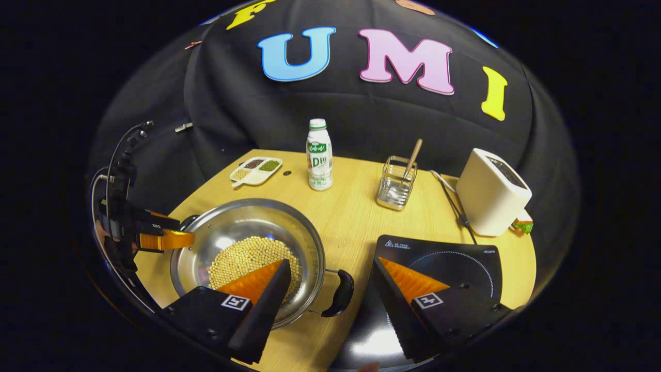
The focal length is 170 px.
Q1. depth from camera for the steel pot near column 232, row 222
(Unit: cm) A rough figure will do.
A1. 29 centimeters

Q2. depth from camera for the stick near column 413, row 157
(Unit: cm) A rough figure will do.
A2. 39 centimeters

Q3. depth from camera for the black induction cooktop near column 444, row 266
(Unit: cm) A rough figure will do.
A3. 20 centimeters

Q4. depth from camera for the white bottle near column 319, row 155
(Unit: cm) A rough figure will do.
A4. 39 centimeters

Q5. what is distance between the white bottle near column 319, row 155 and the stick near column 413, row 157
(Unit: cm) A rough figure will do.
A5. 24 centimeters

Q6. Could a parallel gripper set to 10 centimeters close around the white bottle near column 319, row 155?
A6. yep

